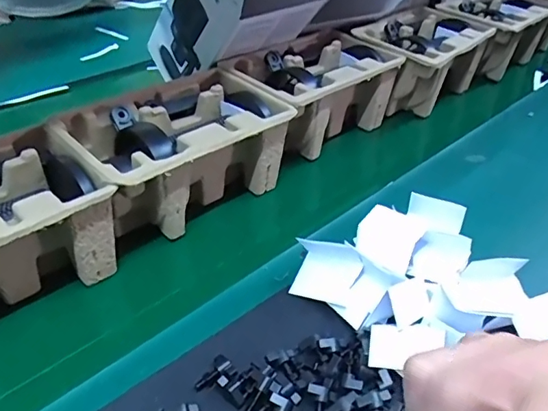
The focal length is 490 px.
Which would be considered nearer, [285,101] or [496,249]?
[285,101]

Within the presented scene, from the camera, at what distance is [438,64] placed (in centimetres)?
65.4

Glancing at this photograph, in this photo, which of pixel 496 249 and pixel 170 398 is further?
pixel 496 249

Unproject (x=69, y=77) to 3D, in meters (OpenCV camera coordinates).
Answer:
(-0.355, -0.223, 0.856)

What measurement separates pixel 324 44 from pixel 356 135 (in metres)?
0.143

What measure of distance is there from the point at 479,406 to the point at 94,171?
0.368m

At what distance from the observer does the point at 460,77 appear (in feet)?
2.629

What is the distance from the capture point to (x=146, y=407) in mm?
367

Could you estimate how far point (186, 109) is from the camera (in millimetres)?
574

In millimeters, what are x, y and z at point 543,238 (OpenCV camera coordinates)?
(349, 43, 638)

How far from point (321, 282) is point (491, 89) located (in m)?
0.619

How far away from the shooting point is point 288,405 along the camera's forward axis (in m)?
0.362

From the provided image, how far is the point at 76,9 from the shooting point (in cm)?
104.8

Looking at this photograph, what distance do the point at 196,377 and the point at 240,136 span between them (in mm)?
233

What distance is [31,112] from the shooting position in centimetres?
88.9

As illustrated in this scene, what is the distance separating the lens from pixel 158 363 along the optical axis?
0.407m

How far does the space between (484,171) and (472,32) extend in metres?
0.246

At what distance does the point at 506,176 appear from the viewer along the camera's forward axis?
65.8 centimetres

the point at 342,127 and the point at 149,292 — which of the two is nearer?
the point at 149,292

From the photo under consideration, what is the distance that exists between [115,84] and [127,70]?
0.164 ft

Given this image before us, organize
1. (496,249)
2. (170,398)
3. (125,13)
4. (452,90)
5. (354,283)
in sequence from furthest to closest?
(125,13)
(452,90)
(496,249)
(354,283)
(170,398)

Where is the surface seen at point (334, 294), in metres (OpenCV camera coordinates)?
(0.055, 0.081, 0.448)

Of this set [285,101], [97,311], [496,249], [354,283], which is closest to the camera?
[354,283]
